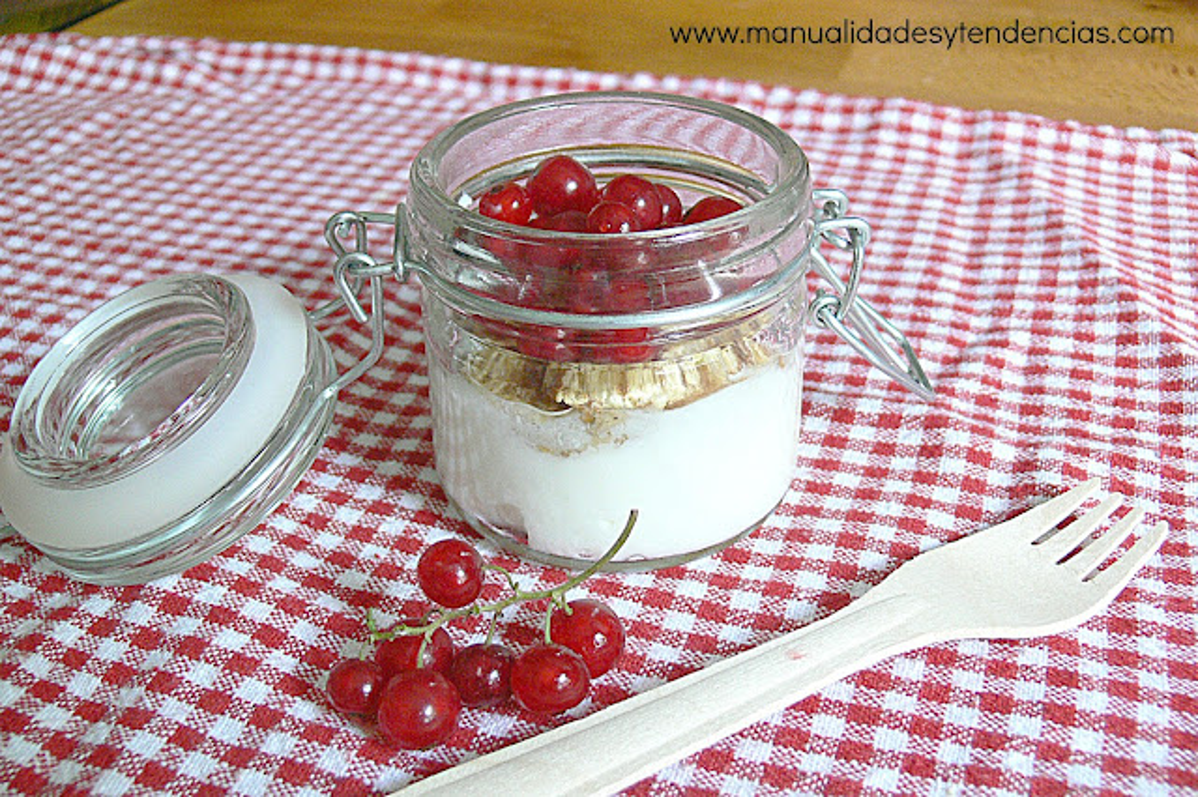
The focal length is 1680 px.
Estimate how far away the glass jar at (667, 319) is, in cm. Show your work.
Endpoints: (427, 386), (931, 386)
Real size ≈ 8.3 cm
Size in the image = 931 − 427 = 504 px
Distance from the camera = focal length × real size / size in the image = 1680 × 8.3 / 504 = 27.7 cm
